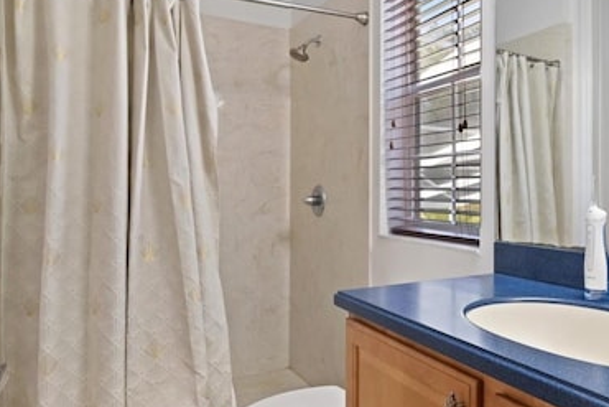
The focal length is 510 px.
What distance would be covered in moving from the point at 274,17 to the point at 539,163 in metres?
2.10

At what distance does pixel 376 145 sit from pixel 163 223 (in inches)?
33.7

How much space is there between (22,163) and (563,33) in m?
1.76

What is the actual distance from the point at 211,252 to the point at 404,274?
2.36 feet

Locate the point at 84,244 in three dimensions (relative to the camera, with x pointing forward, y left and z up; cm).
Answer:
(190, 73, -14)

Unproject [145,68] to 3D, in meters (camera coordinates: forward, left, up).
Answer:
(1.92, 0.54, 0.48)

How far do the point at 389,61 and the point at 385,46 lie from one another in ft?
0.21

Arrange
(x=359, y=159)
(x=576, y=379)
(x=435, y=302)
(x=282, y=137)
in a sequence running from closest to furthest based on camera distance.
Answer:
(x=576, y=379) < (x=435, y=302) < (x=359, y=159) < (x=282, y=137)

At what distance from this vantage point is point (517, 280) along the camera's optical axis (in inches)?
52.1

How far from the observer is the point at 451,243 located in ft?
5.49

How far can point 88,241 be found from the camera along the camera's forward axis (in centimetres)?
190

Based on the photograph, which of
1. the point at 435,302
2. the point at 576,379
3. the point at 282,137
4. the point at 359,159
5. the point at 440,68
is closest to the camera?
the point at 576,379

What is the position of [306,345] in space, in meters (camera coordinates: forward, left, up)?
(2.79, -0.03, -0.76)

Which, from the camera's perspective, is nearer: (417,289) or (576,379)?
(576,379)

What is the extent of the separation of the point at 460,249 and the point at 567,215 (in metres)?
0.43

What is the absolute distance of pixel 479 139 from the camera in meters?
1.52

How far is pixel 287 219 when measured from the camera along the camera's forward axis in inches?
120

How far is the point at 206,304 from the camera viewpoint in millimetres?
1969

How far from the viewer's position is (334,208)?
2.46 m

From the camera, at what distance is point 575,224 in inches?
47.8

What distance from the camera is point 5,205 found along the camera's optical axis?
74.0 inches

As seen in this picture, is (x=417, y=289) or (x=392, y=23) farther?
(x=392, y=23)

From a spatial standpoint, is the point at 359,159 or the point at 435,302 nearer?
the point at 435,302
